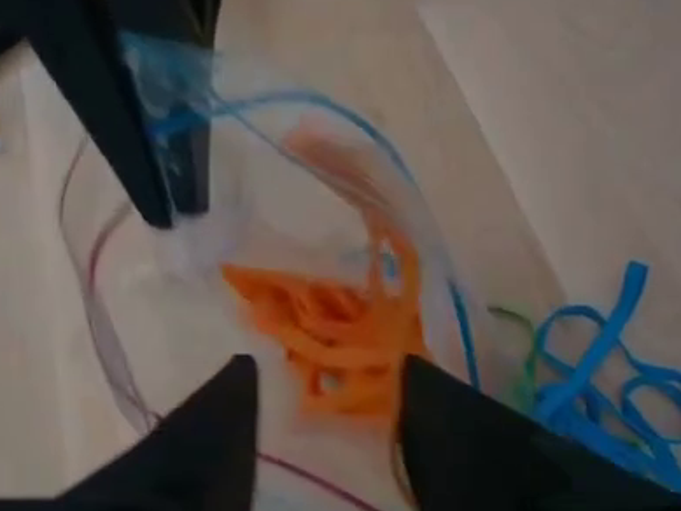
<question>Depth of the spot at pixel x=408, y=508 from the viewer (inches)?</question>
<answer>10.5 inches.</answer>
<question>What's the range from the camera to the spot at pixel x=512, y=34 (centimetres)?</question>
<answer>32.7 centimetres.</answer>
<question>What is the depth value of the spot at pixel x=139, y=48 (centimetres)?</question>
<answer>9.5 centimetres.</answer>
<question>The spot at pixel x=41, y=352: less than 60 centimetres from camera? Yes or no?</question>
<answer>Yes.</answer>
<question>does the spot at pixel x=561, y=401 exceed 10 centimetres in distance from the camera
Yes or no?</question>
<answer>Yes.</answer>
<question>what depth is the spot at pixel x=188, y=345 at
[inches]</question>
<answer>13.0 inches.</answer>
